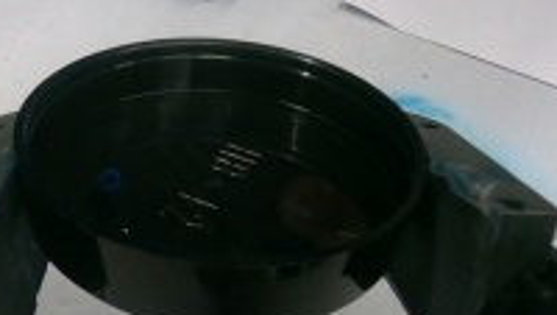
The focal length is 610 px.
(1) Between the surface at (x=112, y=29) and the surface at (x=463, y=207), what's closest to the camera?
Solution: surface at (x=463, y=207)
(2) Between the surface at (x=424, y=227) and the surface at (x=399, y=57), what's closest to the camera?
Solution: surface at (x=424, y=227)
(3) What's the depth of the surface at (x=151, y=124) in this frame (inches)? Just the number.
Solution: 3.9
(4) If you measured straight from the surface at (x=355, y=124) to the surface at (x=151, y=124) with a ruler, what would you get (inches)? Just the number.
Solution: 1.4
